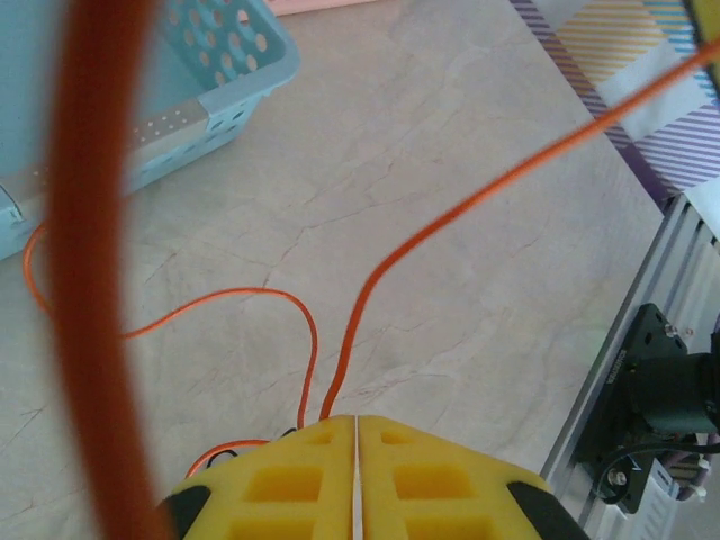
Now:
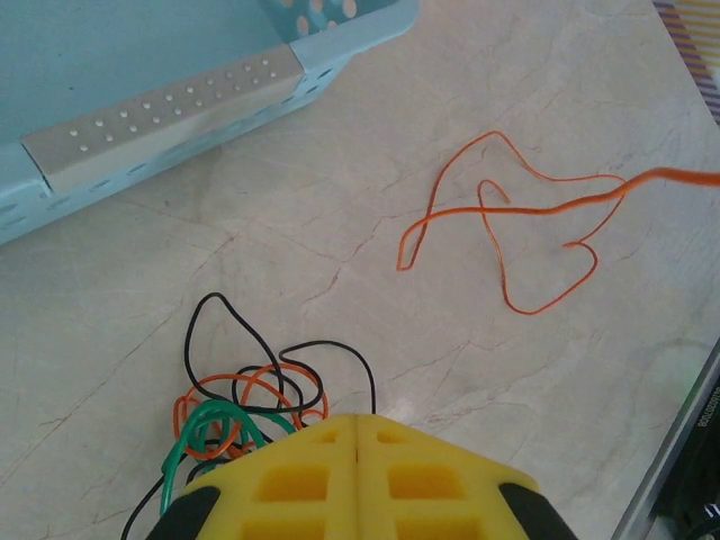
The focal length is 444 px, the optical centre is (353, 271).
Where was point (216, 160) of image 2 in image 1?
[156, 191]
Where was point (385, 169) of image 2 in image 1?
[303, 188]
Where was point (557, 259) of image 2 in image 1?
[464, 251]
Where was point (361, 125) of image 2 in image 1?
[280, 154]
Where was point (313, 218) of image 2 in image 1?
[243, 233]
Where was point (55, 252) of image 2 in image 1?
[24, 275]
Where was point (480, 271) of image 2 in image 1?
[395, 266]
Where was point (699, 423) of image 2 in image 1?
[607, 381]
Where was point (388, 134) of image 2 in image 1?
[304, 159]
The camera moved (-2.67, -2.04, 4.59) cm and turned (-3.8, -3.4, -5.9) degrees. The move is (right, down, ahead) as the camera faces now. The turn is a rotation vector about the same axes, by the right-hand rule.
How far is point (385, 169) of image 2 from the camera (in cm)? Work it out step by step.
Same point in image 1: (303, 188)
Lens distortion: small
Without the rotation = (303, 188) rotated by (3.8, 3.4, 5.9) degrees = (339, 154)
Shift in x = 339 − 385 = -46 px
Pixels from centre = 339 − 353 = -14 px
Depth = (focal length × move right − pixels from centre × move ahead) ÷ shift = (444 × (-2.67) − (-14) × 4.59) ÷ (-46) = (-1185.48 − (-64.26)) ÷ (-46) = -1121.22 ÷ (-46) = 24.4 cm
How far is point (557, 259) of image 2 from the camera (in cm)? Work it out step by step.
Same point in image 1: (464, 251)
Lens distortion: small
Without the rotation = (464, 251) rotated by (3.8, 3.4, 5.9) degrees = (496, 234)
Shift in x = 496 − 557 = -61 px
Pixels from centre = 496 − 353 = 143 px
Depth = (focal length × move right − pixels from centre × move ahead) ÷ shift = (444 × (-2.67) − 143 × 4.59) ÷ (-61) = (-1185.48 − 656.37) ÷ (-61) = -1841.85 ÷ (-61) = 30.2 cm
